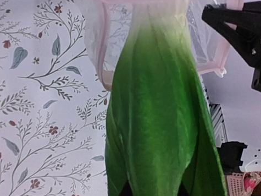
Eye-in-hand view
(1) Is moving up or moving down in the wrist cam view what aims the gripper at the bok choy located at (154, 124)?
Solution: Up
(2) Report the depth value at the bok choy located at (154, 124). No need to be exact. Don't use digits.
Solution: Three inches
